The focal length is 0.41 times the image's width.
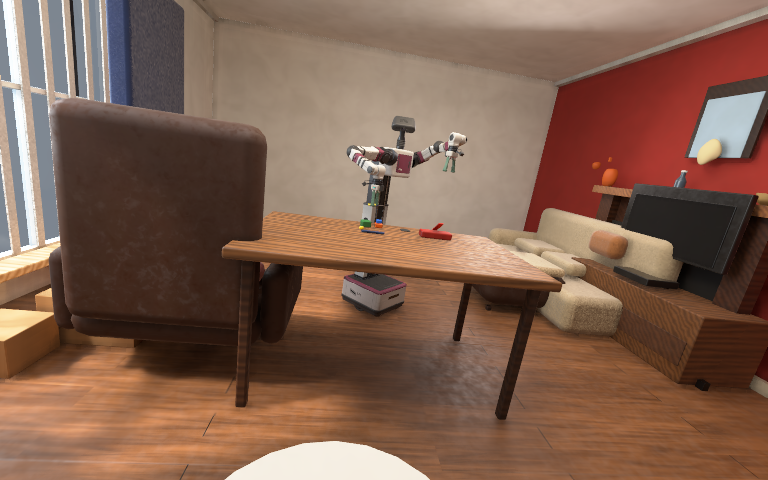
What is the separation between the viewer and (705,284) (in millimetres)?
2685

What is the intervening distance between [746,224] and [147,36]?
490.2 cm

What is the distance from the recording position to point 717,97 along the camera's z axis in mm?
2858

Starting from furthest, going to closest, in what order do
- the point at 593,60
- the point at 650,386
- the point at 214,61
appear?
1. the point at 214,61
2. the point at 593,60
3. the point at 650,386

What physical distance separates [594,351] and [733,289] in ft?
3.471

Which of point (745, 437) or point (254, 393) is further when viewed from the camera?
point (745, 437)

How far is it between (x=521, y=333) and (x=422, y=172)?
405.8 cm

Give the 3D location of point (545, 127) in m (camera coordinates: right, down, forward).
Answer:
(2.630, -1.832, 5.380)

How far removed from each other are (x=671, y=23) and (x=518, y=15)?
52.66 inches

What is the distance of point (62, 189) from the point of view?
1315mm

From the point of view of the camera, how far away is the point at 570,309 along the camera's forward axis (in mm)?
2802

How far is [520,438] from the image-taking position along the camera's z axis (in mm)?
1632

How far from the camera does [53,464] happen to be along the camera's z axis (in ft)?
3.910

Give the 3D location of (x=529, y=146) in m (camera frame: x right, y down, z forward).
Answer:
(2.392, -1.537, 5.431)

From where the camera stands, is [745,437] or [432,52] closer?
[745,437]

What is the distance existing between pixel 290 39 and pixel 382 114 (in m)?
1.648

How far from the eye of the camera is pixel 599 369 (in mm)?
2375

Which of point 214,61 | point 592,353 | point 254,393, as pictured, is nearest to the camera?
point 254,393

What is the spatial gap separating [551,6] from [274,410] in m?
3.878

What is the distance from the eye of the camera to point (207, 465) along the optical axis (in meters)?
1.270

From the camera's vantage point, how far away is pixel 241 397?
1.546 metres

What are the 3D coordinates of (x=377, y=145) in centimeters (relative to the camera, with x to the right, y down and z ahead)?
(-10.2, -148.4, 519.0)
